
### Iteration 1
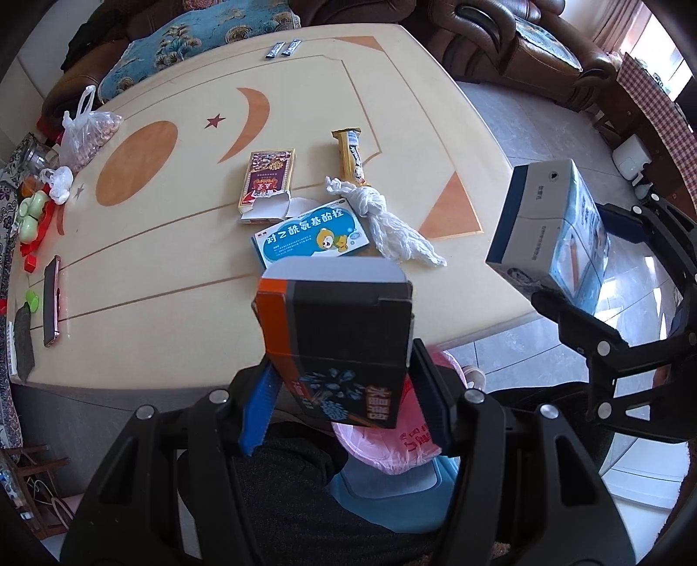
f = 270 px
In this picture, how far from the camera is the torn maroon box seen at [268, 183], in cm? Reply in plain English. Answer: Roughly 29.9 cm.
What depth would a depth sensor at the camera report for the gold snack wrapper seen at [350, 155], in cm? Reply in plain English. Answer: Around 30.7 cm.

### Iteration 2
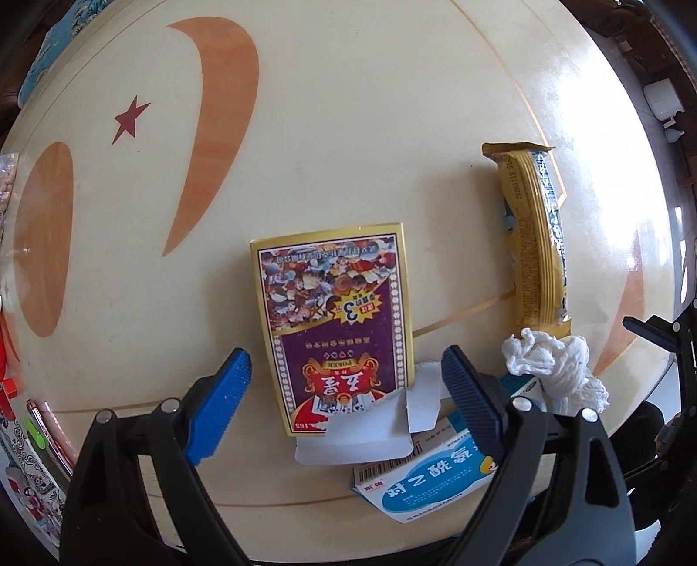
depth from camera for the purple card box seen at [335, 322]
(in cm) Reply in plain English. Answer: 10.2 cm, roughly.
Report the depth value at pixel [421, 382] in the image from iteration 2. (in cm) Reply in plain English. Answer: Around 12.4 cm.
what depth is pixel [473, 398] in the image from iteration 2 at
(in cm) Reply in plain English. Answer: Depth: 8.1 cm.
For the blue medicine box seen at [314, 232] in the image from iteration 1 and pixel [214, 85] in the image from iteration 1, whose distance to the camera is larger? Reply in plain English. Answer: That's pixel [214, 85] in the image from iteration 1.
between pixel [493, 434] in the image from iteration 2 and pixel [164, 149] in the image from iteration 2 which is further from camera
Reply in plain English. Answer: My answer is pixel [164, 149] in the image from iteration 2.
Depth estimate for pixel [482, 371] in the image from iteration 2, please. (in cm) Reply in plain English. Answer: Roughly 12.7 cm.
